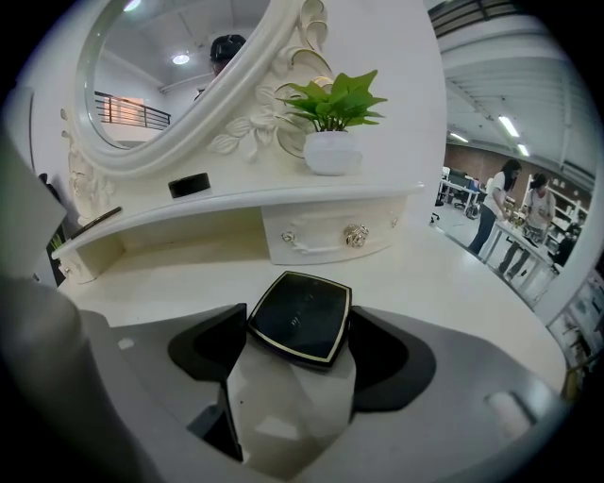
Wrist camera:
(1) Distance of pixel (x=193, y=201) relative to the black square compact at (x=300, y=317)? Write "None" for anything that's not in the picture.
Solution: 5.3 inches
(2) Camera-to-pixel (x=426, y=294) range?
Solution: 4.6 inches
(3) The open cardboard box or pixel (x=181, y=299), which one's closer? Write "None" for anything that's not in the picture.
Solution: None
(4) I need to know if pixel (x=370, y=287) is closer than 8.5 inches to the camera. Write 1 for yes and 0 for no.
Solution: 1
